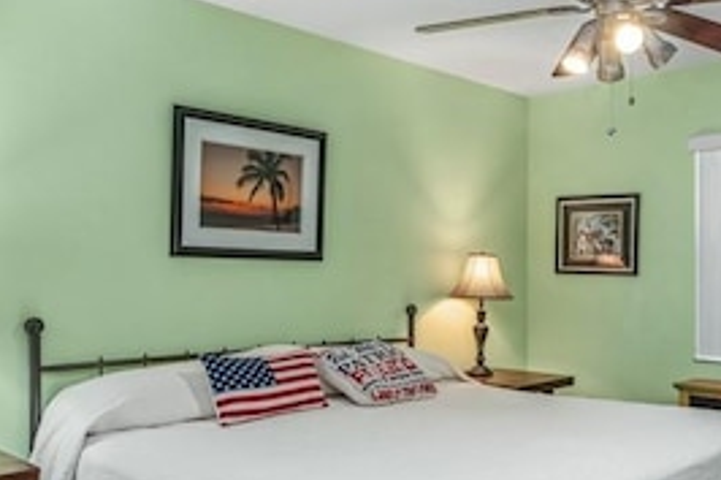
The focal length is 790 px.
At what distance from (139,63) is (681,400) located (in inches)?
128

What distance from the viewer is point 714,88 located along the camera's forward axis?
174 inches

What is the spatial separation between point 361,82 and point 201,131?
1045 millimetres

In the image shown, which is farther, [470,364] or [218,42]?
[470,364]

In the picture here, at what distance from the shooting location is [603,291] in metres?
5.01

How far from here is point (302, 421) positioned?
3.22 meters

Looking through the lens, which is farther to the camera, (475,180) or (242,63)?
(475,180)

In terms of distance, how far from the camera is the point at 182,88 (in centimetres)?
386

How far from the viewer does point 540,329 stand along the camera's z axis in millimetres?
5376

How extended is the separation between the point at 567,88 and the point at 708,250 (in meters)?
1.45

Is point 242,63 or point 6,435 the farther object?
point 242,63

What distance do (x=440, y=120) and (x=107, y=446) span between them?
283 centimetres

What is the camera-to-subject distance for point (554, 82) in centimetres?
509

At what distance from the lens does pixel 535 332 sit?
5413 millimetres

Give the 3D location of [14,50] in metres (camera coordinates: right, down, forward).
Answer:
(-1.31, -0.74, 3.41)

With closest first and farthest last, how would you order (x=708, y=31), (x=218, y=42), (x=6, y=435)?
(x=708, y=31) → (x=6, y=435) → (x=218, y=42)

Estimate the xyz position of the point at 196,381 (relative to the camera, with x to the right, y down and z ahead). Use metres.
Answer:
(-0.65, 0.58, 3.40)

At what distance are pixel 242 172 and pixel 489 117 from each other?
1919 millimetres

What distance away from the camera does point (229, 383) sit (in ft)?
11.1

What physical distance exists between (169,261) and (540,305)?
2.66 m

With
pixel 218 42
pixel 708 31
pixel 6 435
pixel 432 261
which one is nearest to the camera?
pixel 708 31

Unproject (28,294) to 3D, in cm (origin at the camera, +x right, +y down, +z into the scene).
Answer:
(-128, 22, 341)

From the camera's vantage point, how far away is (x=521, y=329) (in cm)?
542
